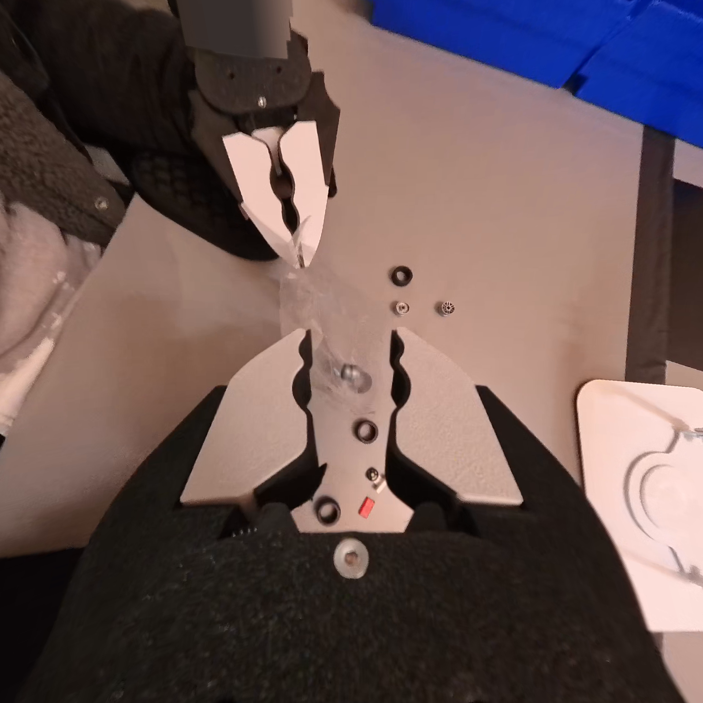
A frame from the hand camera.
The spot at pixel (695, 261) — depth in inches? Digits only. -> 14.4
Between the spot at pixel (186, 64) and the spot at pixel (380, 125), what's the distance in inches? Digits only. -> 8.3
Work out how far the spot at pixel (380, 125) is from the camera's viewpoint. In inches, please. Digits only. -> 14.0
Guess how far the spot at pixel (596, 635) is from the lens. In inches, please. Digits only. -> 1.7
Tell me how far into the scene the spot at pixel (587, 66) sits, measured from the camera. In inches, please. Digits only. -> 14.2
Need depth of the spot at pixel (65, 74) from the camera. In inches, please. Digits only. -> 10.2
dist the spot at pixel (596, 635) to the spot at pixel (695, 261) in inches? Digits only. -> 20.8
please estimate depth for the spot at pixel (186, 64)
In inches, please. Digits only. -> 9.2
